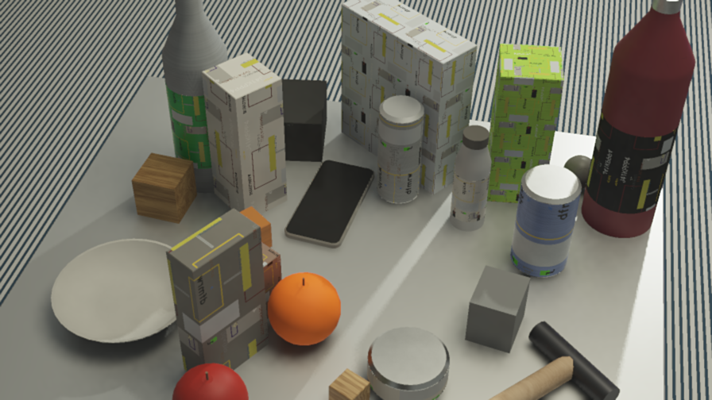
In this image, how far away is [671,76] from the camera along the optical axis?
1.109 metres

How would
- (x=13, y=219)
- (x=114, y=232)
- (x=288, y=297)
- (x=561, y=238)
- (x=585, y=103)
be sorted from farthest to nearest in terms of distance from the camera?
(x=585, y=103) > (x=13, y=219) > (x=114, y=232) > (x=561, y=238) > (x=288, y=297)

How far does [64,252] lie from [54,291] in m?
0.096

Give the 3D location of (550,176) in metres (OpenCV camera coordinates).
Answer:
(0.215, -0.026, 1.159)

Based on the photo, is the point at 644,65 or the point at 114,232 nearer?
the point at 644,65

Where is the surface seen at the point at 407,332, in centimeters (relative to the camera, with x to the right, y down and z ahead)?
(5.4, 13.9, 110.2)

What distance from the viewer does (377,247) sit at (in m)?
1.247

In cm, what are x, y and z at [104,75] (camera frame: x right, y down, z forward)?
(-65.6, -32.7, 272.9)

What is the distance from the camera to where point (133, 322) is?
3.770ft

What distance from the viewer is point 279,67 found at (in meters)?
2.761

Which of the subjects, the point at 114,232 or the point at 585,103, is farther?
the point at 585,103

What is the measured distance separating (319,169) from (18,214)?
1.209m

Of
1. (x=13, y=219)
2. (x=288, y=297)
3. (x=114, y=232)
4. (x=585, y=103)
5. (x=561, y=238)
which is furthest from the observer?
(x=585, y=103)

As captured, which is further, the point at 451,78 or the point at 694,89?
the point at 694,89

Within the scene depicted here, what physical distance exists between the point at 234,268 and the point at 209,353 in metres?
0.100

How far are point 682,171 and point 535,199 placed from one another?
1441 millimetres

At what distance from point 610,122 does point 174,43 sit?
0.502 m

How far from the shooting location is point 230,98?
1162 millimetres

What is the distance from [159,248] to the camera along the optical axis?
1206 millimetres

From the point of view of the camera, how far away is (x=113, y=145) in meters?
1.387

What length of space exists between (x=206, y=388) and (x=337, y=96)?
1727mm

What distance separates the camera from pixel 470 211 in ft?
4.094

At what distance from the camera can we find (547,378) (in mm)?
1070
